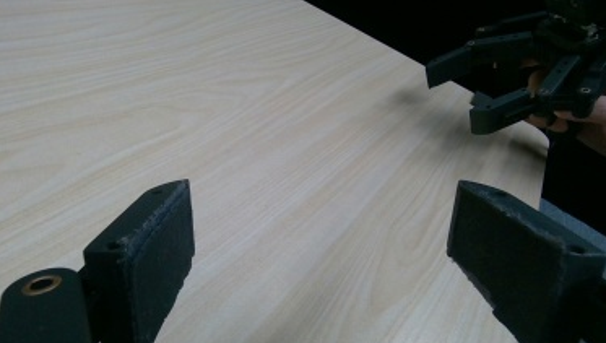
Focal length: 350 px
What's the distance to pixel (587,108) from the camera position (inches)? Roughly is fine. 10
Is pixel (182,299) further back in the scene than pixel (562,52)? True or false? False
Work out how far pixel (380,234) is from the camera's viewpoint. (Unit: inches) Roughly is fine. 8
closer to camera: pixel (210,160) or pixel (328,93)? pixel (210,160)
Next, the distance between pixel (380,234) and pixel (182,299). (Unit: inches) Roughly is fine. 5
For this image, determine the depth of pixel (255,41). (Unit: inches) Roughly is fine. 14
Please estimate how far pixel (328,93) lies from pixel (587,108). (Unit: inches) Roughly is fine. 8
